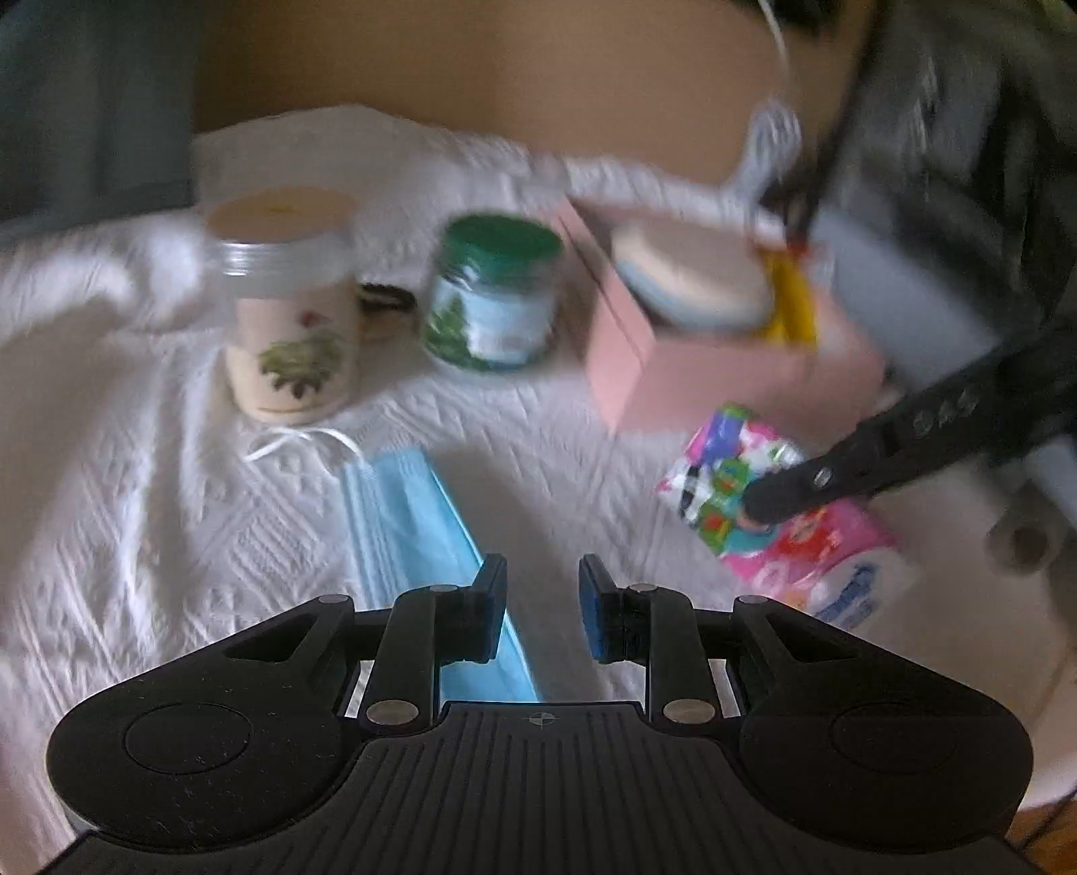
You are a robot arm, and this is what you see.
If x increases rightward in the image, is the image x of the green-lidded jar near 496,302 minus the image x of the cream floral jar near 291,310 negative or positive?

Positive

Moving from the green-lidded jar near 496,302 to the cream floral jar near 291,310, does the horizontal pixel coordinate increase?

No

